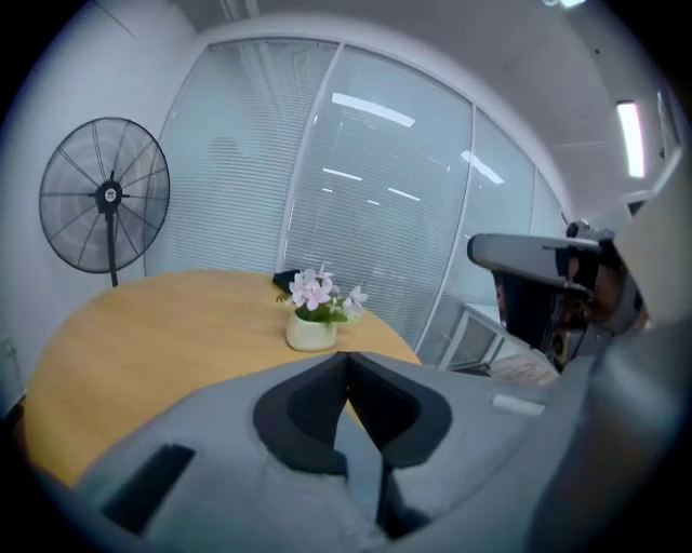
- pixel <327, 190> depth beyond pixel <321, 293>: 48.7 cm
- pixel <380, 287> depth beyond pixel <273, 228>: 19.3 cm
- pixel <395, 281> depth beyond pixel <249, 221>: 23.0 cm
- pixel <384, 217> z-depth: 93.4 cm
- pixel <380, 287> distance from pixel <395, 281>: 11.1 cm
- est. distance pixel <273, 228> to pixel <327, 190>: 36.5 cm
